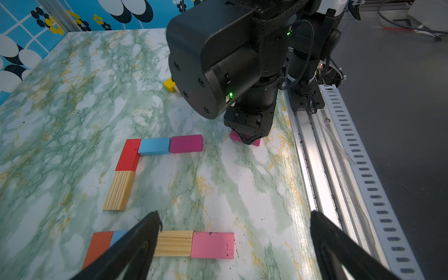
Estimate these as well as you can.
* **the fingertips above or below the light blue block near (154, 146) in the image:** below
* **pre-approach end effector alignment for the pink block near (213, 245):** left 25 millimeters and down 146 millimeters
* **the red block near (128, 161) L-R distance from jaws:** left 189 millimeters
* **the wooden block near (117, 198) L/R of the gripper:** left
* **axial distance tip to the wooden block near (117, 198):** 121 millimeters
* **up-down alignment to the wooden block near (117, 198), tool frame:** down 121 millimeters
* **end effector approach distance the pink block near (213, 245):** 67 millimeters
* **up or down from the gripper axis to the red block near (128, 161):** down
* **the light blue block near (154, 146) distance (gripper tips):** 255 millimeters
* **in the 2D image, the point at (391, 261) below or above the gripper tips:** below
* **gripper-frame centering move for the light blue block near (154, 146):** left 147 millimeters and down 73 millimeters
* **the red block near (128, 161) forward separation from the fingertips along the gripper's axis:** 171 millimeters
